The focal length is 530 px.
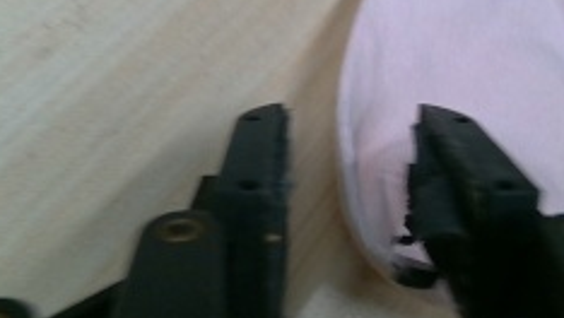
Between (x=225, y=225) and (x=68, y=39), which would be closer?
(x=225, y=225)

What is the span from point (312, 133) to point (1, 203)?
0.066 meters

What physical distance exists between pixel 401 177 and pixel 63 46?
7.8cm

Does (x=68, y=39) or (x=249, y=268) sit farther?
(x=68, y=39)

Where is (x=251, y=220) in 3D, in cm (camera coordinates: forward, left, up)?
(7.6, 0.4, -0.9)

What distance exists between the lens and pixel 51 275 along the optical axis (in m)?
0.105

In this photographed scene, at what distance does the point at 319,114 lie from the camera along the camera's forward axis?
0.128 meters

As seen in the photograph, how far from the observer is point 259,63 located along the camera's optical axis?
12.7 centimetres

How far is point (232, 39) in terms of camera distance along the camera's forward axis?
0.413 feet

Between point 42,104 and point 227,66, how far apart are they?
41 millimetres

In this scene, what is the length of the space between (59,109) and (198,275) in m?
0.065

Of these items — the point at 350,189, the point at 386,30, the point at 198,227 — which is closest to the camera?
the point at 198,227

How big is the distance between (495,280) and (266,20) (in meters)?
0.084

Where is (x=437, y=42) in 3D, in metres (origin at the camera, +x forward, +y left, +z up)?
(0.129, -0.040, 0.030)

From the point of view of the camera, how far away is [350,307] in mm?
120

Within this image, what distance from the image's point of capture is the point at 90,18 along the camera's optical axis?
11.8 centimetres

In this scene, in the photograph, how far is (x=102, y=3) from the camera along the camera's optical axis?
0.119 meters

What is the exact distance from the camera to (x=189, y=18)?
124 mm

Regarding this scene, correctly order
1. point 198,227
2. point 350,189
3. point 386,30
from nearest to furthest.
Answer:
point 198,227 → point 350,189 → point 386,30

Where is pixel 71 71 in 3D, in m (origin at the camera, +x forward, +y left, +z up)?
(0.114, 0.046, 0.019)

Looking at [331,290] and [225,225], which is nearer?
[225,225]

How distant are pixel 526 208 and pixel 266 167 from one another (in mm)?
38

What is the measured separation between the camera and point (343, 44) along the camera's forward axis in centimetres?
13.4
